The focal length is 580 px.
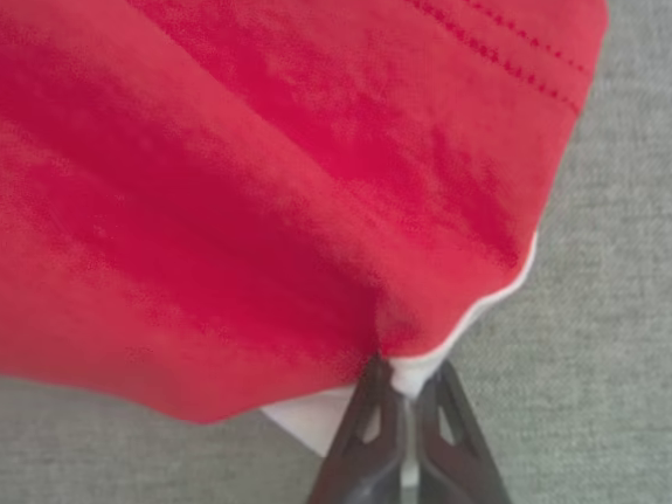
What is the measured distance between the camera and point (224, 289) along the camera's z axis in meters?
0.100

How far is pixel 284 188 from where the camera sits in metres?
0.094

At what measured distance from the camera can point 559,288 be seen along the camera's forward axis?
0.101 m

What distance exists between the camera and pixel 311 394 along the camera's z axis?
0.321 ft

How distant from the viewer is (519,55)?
101 mm

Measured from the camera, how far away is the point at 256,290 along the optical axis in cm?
10.0

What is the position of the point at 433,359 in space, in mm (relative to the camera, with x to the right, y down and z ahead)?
(16, 17, 90)

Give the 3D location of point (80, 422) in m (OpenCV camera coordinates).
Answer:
(-0.046, 0.031, 0.107)

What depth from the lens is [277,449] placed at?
0.103 meters

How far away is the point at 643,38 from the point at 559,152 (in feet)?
0.097

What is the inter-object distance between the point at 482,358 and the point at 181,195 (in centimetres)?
5.8

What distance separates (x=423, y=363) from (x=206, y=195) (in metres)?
0.044

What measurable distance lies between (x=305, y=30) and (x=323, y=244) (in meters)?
0.039

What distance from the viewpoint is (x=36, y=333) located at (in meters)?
0.099

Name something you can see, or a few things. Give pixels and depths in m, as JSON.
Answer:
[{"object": "white trim strip", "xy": [304, 418], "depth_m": 0.100}]
